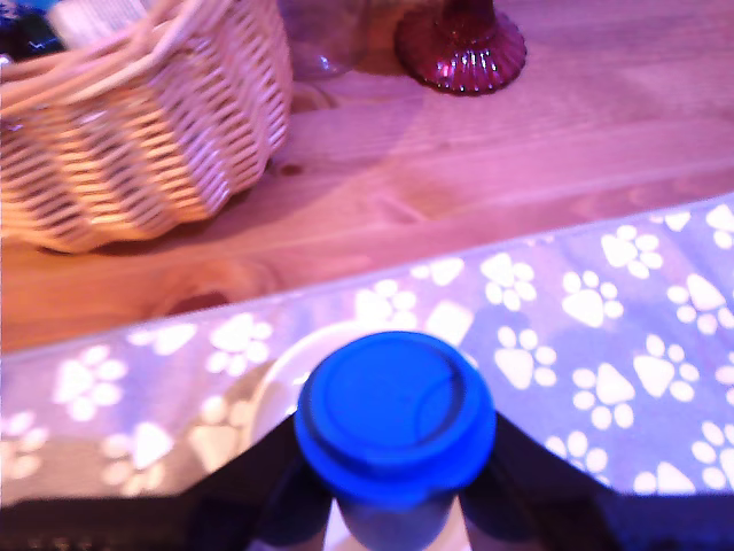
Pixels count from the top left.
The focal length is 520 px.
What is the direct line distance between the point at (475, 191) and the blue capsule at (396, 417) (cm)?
24.1
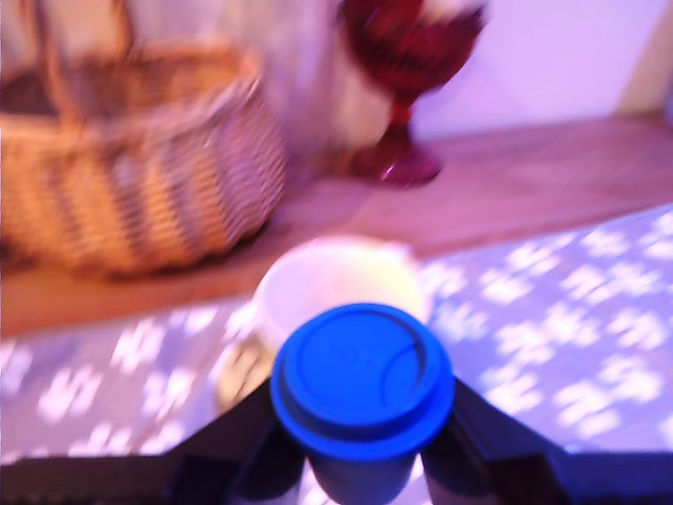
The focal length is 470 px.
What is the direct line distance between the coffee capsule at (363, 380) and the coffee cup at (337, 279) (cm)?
17.3
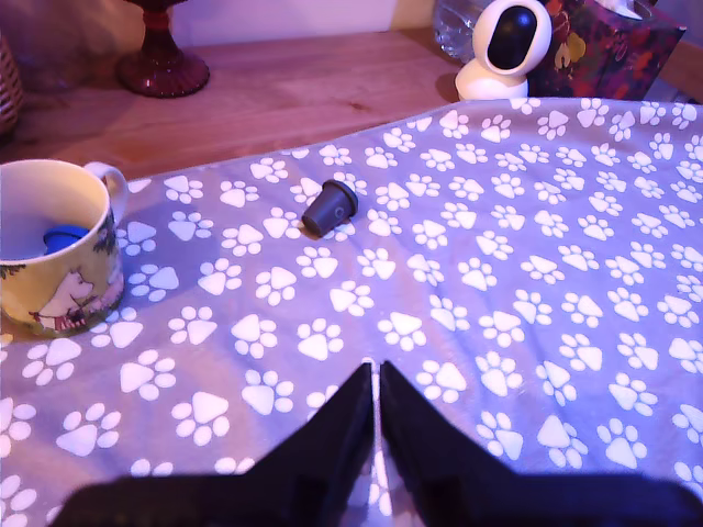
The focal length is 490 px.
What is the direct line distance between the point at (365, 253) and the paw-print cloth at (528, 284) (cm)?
13.4
